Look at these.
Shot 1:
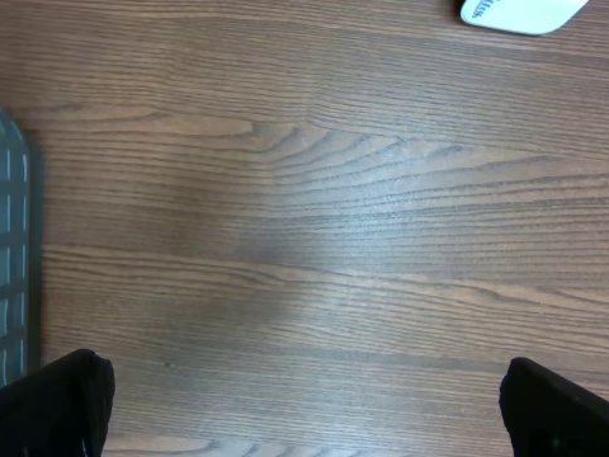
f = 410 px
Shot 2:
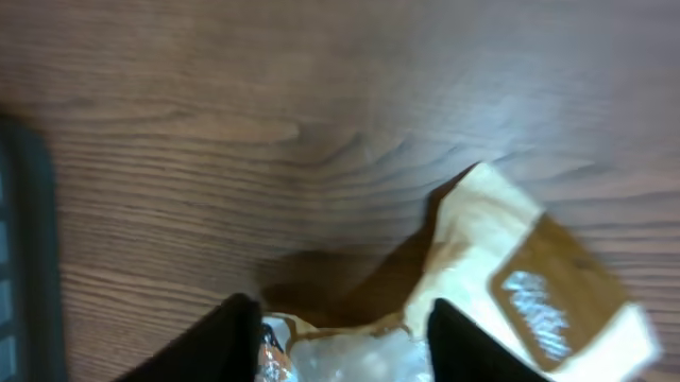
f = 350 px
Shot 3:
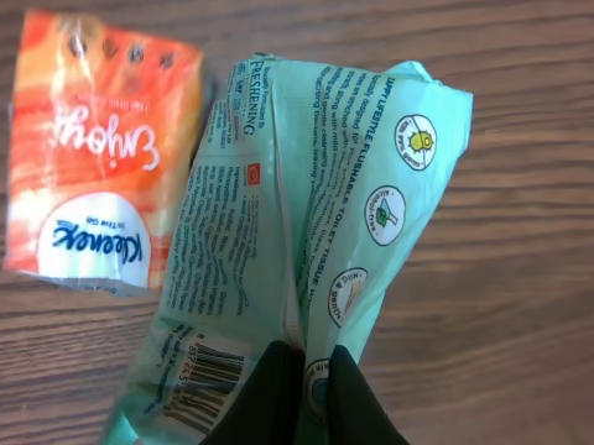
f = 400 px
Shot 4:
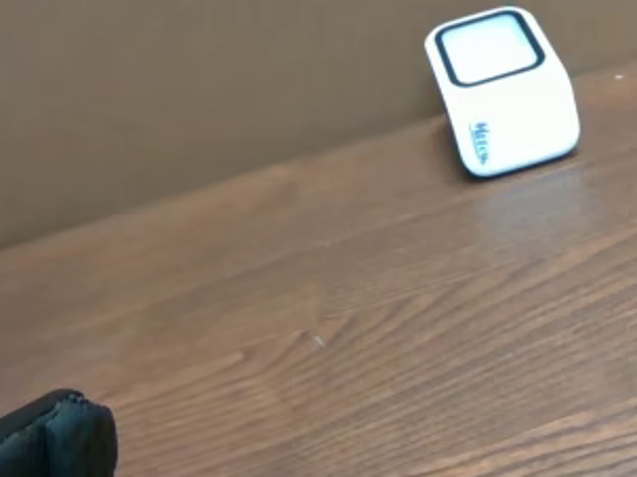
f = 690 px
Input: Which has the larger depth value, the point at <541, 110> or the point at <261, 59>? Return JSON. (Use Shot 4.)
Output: {"estimate": "point at <261, 59>"}
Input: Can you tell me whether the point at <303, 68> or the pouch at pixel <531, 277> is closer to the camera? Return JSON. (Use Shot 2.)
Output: {"estimate": "pouch at pixel <531, 277>"}
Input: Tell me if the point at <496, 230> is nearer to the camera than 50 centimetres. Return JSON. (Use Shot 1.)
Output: {"estimate": true}
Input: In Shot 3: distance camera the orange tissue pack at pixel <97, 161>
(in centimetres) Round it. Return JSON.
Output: {"estimate_cm": 12}
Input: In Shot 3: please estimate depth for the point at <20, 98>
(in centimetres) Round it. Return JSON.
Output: {"estimate_cm": 11}
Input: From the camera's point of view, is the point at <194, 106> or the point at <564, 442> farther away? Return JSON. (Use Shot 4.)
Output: {"estimate": "point at <194, 106>"}
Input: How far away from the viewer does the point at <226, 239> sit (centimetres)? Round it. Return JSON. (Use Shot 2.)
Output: {"estimate_cm": 24}
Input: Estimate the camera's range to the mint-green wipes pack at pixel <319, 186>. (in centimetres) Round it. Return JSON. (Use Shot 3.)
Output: {"estimate_cm": 9}
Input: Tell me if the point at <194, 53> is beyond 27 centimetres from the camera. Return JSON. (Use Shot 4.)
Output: {"estimate": true}
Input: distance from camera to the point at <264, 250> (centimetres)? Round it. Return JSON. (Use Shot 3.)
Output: {"estimate_cm": 10}
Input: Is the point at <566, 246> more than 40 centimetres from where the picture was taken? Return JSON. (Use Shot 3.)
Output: {"estimate": false}
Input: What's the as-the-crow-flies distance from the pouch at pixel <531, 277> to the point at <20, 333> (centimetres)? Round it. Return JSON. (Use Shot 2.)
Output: {"estimate_cm": 32}
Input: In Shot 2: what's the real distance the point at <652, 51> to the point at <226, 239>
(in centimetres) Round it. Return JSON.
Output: {"estimate_cm": 28}
